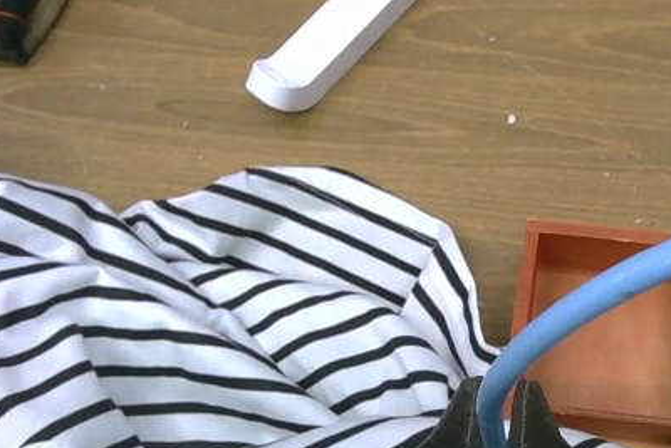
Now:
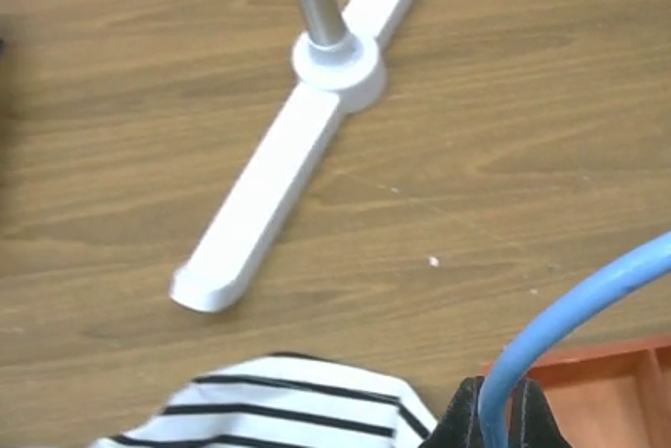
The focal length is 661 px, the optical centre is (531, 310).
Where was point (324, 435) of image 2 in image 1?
[355, 258]
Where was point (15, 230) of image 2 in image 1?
out of view
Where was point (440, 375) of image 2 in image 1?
[485, 231]
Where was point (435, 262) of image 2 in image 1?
[512, 120]
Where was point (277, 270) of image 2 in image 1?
[354, 90]
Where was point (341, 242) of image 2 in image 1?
[424, 77]
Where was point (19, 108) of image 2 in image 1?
out of view
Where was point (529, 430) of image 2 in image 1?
on the gripper
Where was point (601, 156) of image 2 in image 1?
out of view
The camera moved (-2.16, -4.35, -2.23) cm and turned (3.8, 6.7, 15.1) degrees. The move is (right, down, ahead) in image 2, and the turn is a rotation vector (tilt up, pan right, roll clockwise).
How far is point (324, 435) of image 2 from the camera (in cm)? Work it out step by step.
Match in image 1: (355, 258)
Lens distortion: small
Without the rotation = (355, 258) rotated by (-3.8, -6.7, -15.1) degrees = (268, 360)
Disparity in y = 360 - 435 = -75 px
Pixels from centre = 360 - 310 = 50 px
Depth = (focal length × move down - pixels from centre × move ahead) / disparity = (661 × (-4.35) - 50 × (-2.23)) / (-75) = (-2875.35 - (-111.5)) / (-75) = -2763.85 / (-75) = 36.9 cm
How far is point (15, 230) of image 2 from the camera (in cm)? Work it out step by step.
Match in image 1: out of view, so can't triangulate
Depth by eye ≈ 41.1 cm
